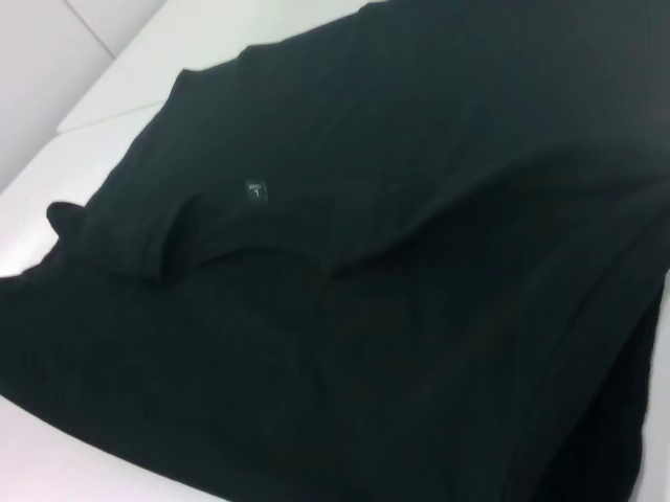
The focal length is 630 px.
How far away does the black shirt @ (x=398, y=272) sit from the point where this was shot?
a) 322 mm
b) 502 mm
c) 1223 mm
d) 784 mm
a) 322 mm
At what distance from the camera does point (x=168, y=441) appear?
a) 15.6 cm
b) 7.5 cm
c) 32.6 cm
c) 32.6 cm
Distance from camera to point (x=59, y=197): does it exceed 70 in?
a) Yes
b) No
b) No
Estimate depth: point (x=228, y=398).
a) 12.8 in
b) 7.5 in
a) 12.8 in
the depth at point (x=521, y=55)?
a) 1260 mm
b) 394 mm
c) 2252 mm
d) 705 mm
b) 394 mm
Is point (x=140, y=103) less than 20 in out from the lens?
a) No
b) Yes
a) No
